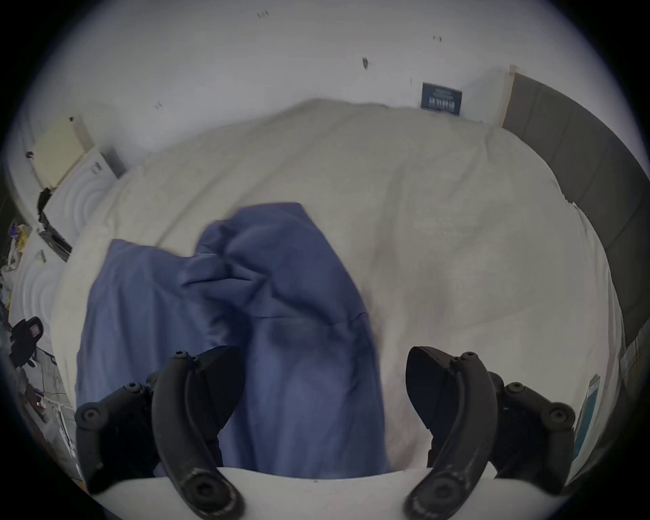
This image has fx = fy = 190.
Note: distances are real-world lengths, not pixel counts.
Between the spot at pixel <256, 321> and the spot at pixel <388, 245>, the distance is 14.9 cm.
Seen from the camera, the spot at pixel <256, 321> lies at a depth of 16.2 cm.
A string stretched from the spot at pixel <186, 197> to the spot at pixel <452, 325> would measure 45.9 cm.
